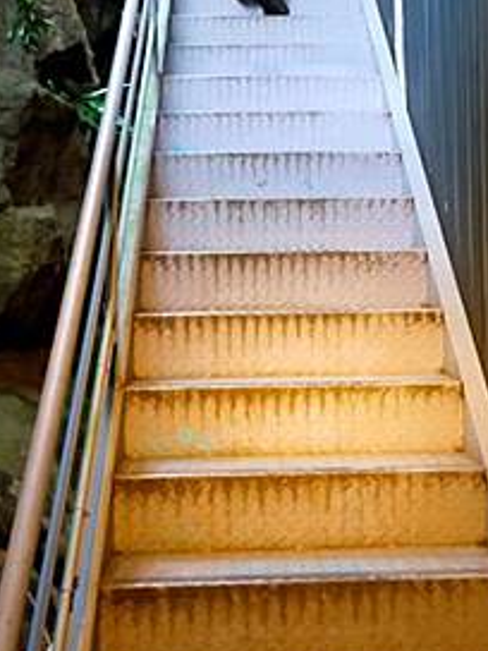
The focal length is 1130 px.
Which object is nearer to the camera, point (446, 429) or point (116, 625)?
point (116, 625)

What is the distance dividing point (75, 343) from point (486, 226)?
5.18 ft

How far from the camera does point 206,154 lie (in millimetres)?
4948

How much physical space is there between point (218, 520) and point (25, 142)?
2.34 meters

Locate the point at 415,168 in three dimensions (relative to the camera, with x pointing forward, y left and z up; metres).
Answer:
(4.85, -0.74, 0.68)

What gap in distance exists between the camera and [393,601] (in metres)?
3.09

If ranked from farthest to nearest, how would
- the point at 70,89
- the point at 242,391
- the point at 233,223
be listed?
the point at 70,89 > the point at 233,223 > the point at 242,391

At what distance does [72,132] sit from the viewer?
17.9 feet

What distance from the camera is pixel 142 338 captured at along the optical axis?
3.98 m

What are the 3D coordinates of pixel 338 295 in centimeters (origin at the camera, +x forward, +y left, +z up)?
(431, -36, 12)

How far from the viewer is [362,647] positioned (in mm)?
3083

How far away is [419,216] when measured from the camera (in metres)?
4.56

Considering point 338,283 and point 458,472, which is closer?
point 458,472

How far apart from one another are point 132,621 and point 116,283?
1.24m

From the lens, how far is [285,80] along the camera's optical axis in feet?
18.4

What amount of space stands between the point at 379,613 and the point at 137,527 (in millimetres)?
769

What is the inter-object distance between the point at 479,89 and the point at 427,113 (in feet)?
3.51

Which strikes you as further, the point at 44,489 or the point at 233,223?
the point at 233,223

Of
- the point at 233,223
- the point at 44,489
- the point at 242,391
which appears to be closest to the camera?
the point at 44,489

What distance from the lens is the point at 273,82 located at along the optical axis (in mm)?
5606

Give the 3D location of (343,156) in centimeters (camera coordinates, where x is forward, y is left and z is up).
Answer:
(496, -44, 75)

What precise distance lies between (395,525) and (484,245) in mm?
974

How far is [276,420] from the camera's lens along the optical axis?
3.72 metres
